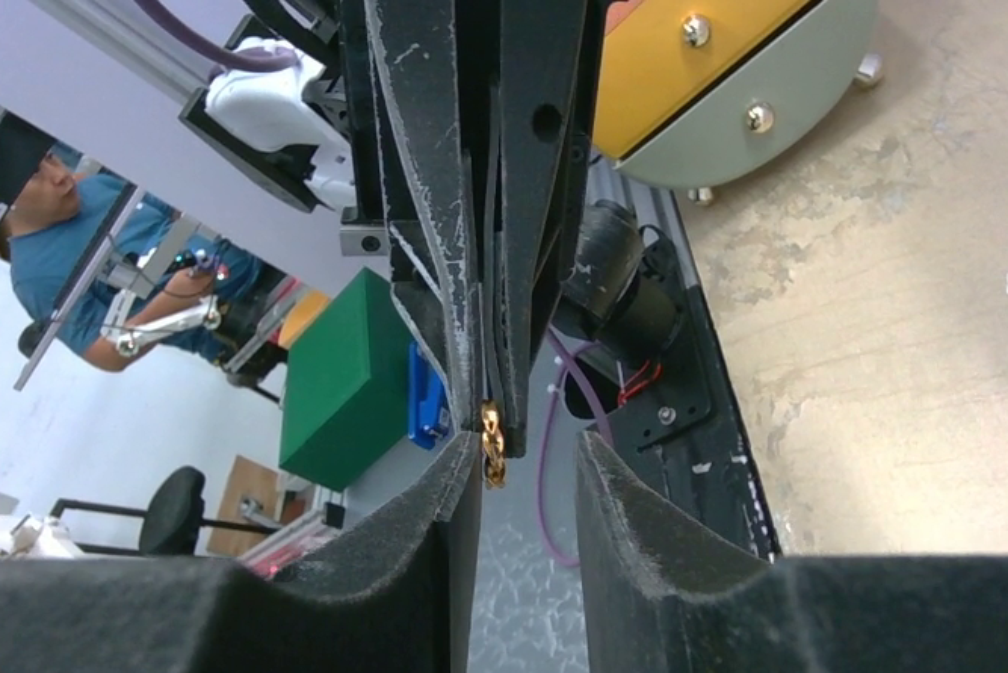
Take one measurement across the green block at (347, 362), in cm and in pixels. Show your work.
True size ~ 26.9 cm
Opposite edges: (339, 490), (353, 281)
Apparent size = sqrt((353 - 339)**2 + (490 - 281)**2) = 209 px
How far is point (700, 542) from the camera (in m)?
0.08
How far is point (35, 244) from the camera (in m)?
1.40
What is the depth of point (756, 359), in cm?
47.2
